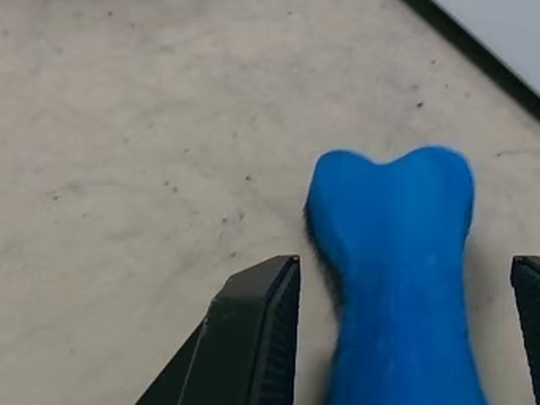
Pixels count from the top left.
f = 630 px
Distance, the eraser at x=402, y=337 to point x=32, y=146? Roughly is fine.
4 inches

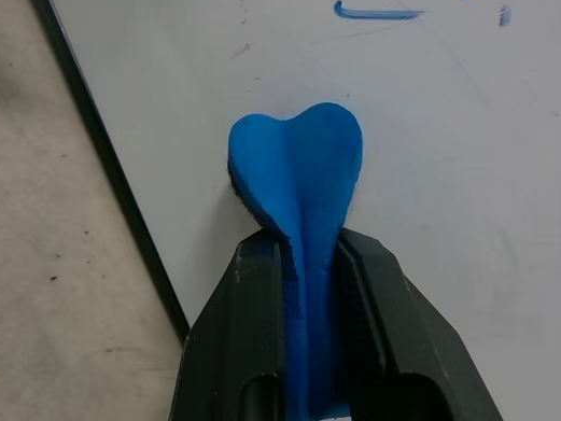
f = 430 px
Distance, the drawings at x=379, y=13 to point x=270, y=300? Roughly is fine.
3 inches

